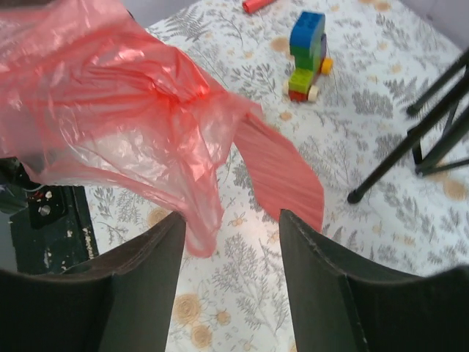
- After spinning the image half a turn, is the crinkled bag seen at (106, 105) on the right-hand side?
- yes
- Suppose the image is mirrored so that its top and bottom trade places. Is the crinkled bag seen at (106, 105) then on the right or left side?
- left
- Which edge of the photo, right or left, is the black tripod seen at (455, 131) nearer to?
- right
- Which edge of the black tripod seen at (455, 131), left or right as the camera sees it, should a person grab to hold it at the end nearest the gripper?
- left
